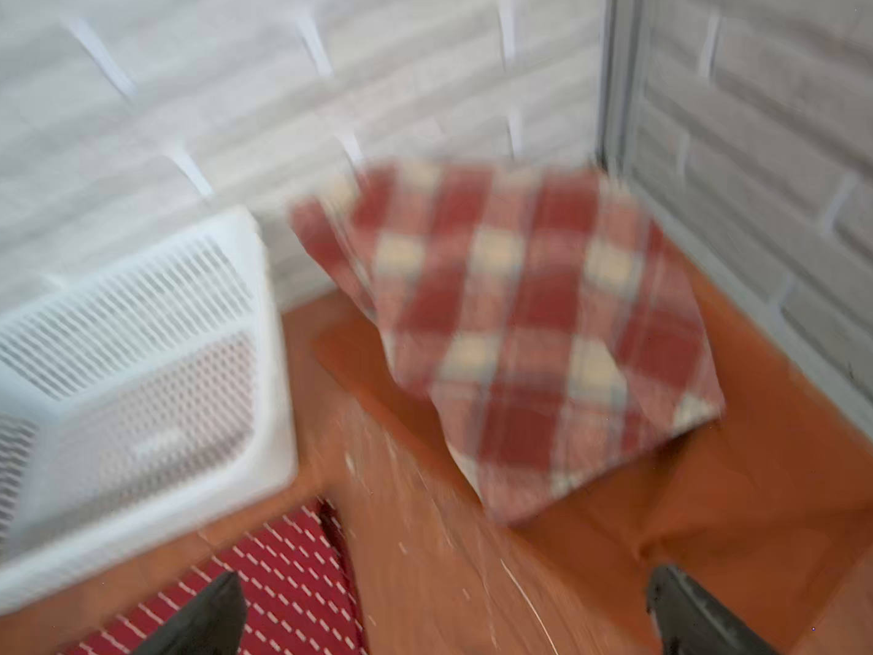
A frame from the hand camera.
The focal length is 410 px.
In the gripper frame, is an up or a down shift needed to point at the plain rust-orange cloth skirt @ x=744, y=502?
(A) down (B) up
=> A
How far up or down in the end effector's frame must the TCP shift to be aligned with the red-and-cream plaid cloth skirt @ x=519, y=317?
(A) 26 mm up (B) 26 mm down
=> B
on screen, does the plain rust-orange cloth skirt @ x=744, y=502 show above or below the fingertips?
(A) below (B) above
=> B
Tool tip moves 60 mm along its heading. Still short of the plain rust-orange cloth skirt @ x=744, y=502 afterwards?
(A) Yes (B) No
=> A
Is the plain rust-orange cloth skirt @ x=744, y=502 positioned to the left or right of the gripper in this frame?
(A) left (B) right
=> B
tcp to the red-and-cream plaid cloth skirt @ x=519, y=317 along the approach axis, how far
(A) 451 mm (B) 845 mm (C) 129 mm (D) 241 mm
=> D
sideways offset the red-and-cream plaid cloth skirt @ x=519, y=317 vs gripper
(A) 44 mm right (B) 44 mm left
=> A
